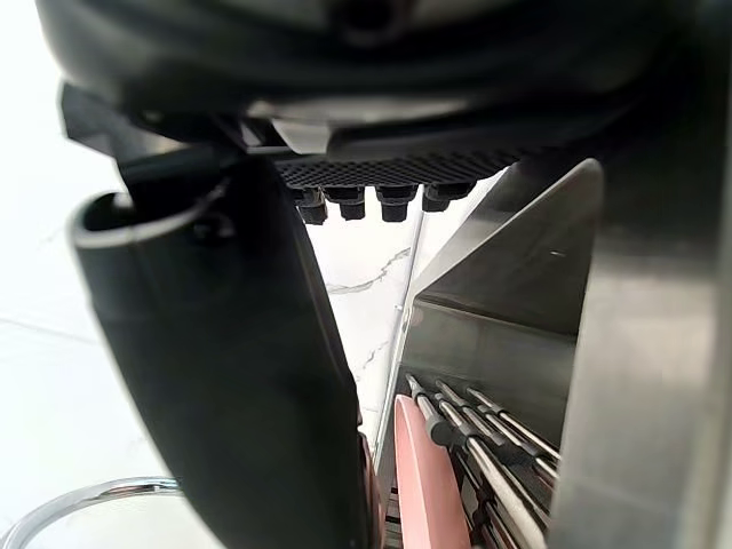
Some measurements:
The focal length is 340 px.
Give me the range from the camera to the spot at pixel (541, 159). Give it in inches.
3 in

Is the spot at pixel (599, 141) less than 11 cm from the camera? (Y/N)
Y

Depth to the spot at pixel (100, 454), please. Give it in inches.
20 in

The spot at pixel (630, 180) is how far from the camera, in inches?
2 in

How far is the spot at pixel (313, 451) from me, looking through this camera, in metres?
0.07 m

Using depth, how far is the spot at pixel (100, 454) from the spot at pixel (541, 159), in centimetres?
67 cm

